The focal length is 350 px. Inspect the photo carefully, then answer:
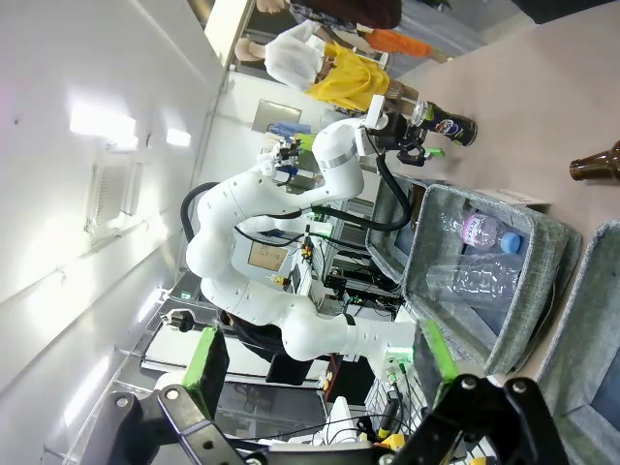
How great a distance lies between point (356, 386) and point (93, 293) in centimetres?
239.3

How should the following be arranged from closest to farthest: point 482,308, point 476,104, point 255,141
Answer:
point 482,308 < point 476,104 < point 255,141

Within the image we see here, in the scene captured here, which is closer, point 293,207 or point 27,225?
point 293,207

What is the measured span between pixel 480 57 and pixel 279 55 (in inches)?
71.80

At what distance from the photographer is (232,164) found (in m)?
5.443

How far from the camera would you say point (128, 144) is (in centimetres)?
288.8

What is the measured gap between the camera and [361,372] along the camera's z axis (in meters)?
2.271

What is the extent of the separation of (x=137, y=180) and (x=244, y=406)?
105.71 inches

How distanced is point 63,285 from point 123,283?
1.295 m

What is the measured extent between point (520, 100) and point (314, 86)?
2.027m

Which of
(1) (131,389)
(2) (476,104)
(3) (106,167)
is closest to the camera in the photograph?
(2) (476,104)

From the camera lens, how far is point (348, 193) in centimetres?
84.1

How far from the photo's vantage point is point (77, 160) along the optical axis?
85.11 inches

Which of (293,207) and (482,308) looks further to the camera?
(293,207)

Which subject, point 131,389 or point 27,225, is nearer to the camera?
point 27,225

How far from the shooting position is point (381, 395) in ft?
3.431

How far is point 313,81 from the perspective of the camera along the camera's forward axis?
2.297 m

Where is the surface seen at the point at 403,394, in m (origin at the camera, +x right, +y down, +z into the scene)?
(0.269, 0.453, 0.926)

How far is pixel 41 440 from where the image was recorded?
5.990 ft

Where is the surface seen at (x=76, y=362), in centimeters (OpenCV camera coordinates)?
(-211.0, 111.5, 251.4)

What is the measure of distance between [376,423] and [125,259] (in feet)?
10.555

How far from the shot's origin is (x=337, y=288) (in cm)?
253.9

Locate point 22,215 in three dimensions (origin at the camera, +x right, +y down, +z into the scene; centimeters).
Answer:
(-178.4, -14.5, 164.2)
